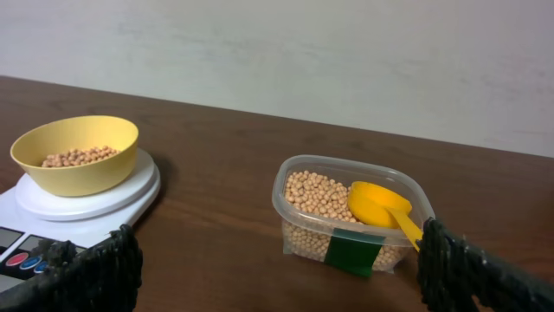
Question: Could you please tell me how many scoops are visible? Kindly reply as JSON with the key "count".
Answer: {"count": 1}

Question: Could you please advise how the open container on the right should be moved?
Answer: Please keep it level and move it slowly so that nothing spills out.

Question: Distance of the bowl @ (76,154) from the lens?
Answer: 0.329 m

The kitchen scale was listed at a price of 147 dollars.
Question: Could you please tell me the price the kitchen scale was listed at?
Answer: The kitchen scale was listed at 147 dollars.

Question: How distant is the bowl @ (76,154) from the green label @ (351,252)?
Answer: 0.326 m

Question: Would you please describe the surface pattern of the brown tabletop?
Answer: Dark, faint wood grain

